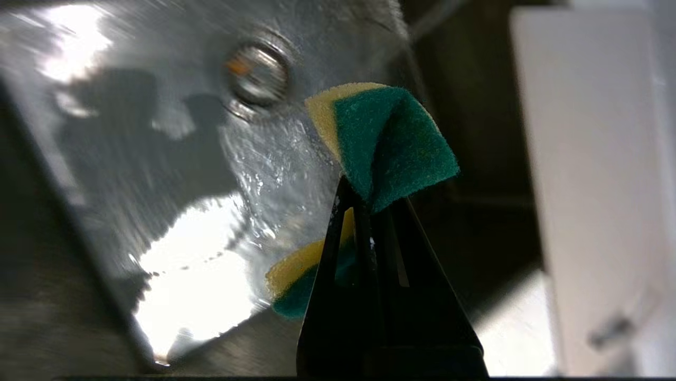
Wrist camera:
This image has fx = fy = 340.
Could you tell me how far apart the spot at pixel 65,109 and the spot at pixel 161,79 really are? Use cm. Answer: About 9.4 centimeters, straight-line.
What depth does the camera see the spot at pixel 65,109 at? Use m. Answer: Its depth is about 0.329 meters.
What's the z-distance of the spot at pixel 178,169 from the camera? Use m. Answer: 0.382 meters from the camera.
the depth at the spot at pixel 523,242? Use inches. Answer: I'd say 14.7 inches.
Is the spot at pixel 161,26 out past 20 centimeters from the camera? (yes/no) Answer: Yes
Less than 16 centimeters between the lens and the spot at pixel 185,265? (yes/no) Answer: No
